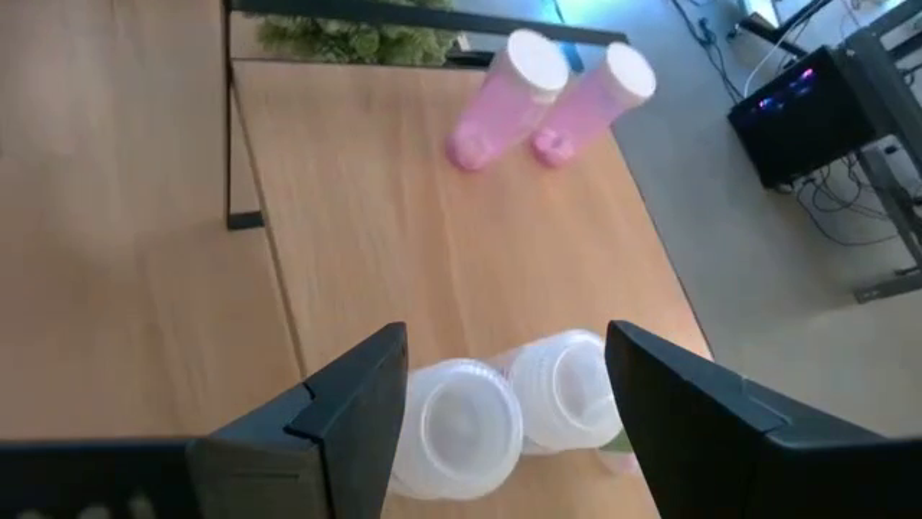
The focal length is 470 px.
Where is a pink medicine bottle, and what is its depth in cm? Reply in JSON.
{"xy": [523, 85], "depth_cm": 16.3}
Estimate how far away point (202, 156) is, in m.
0.308
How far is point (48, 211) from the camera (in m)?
0.258
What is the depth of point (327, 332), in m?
0.160
